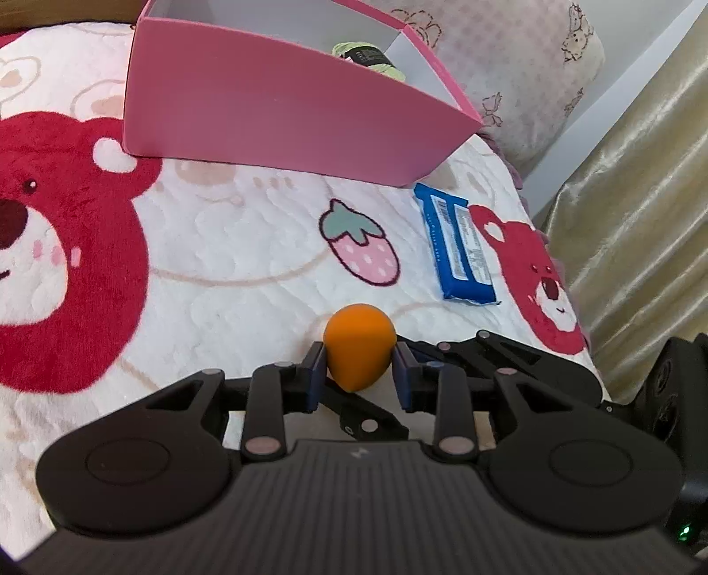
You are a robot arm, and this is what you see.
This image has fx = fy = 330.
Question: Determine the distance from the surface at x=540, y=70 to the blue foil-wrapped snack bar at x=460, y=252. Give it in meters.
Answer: approx. 0.443 m

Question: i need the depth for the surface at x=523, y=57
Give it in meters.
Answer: approx. 0.430 m

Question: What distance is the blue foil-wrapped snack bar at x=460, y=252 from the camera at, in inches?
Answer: approx. 12.5 in

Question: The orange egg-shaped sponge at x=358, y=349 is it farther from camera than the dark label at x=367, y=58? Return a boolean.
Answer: false

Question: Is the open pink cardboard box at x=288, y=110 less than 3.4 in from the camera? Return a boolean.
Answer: false

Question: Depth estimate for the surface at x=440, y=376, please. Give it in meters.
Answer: approx. 0.095 m

